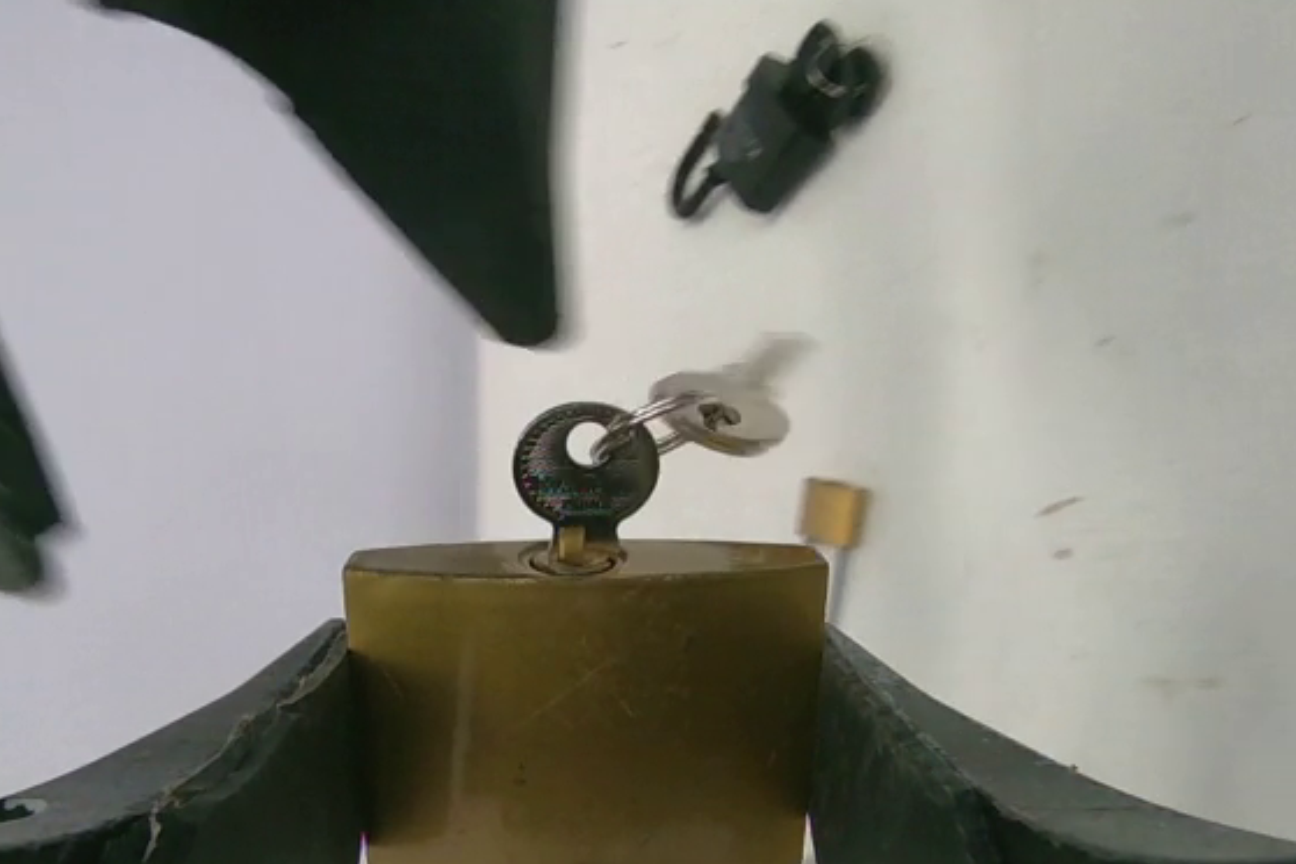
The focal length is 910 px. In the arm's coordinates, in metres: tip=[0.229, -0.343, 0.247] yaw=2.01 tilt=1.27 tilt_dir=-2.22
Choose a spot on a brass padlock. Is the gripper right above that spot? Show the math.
Brass padlock: at (588, 700)
Where the gripper would land: (1224, 653)
Offset right in the picture ≈ 0.024 m, after correcting for the viewing angle (in raw pixels, the point is left of the landing spot)
Offset up in the picture ≈ -0.008 m
Picture right, in the arm's axes = (cos(yaw), sin(yaw)) = (cos(2.01), sin(2.01)) = (-0.425, 0.905)
Picture up, in the arm's axes = (-sin(yaw), cos(yaw)) = (-0.905, -0.425)
Move = offset right × picture right + offset up × picture up = 0.024 × (-0.425, 0.905) + (-0.008) × (-0.905, -0.425) = (-0.003, 0.025) m
New position = tip + move = (0.229, -0.343) + (-0.003, 0.025) = (0.226, -0.318) m
Distance to move = √((-0.003)² + 0.025²) = 0.025 m
Lined up (within 0.02 m)? 0.025 ≥ 0.02, so no
